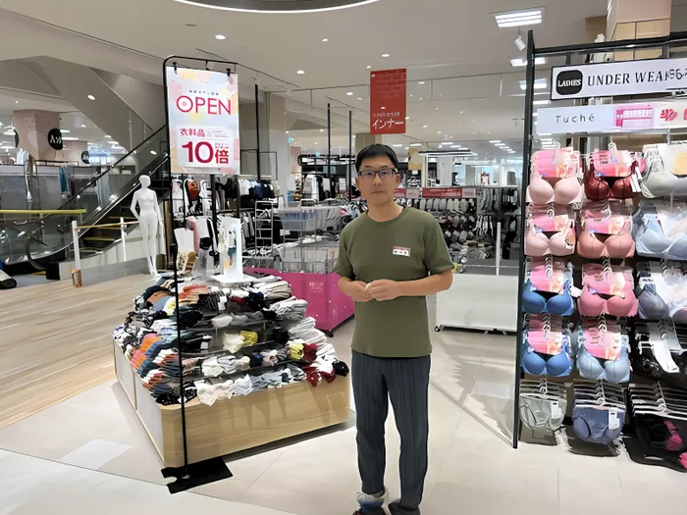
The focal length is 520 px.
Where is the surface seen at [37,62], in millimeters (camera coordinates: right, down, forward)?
(-6244, -3989, 10590)

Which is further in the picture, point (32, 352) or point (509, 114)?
point (509, 114)

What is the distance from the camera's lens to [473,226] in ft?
25.7

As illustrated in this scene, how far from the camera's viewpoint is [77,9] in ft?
19.5

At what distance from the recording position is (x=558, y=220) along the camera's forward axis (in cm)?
305

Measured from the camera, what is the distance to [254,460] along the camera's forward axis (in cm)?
310

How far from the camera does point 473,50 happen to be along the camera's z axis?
309 inches

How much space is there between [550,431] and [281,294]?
1961mm

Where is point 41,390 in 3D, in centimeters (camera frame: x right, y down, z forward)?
(-250, 111, 428)

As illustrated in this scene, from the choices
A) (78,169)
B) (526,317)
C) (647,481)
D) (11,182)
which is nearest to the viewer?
(647,481)

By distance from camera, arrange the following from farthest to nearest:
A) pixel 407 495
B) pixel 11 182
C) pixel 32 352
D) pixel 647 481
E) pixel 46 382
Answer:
pixel 11 182, pixel 32 352, pixel 46 382, pixel 647 481, pixel 407 495

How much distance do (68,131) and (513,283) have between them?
1856 cm

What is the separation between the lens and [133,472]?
9.79 feet

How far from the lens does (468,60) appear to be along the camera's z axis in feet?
27.8

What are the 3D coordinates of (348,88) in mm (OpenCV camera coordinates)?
(115, -3573, 10946)

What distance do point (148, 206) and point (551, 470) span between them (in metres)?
7.30

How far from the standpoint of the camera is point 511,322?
226 inches

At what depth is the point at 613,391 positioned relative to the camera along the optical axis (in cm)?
319

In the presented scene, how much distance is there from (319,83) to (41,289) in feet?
20.9

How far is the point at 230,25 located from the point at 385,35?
80.5 inches

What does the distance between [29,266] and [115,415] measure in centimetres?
836

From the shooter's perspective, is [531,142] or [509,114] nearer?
[531,142]
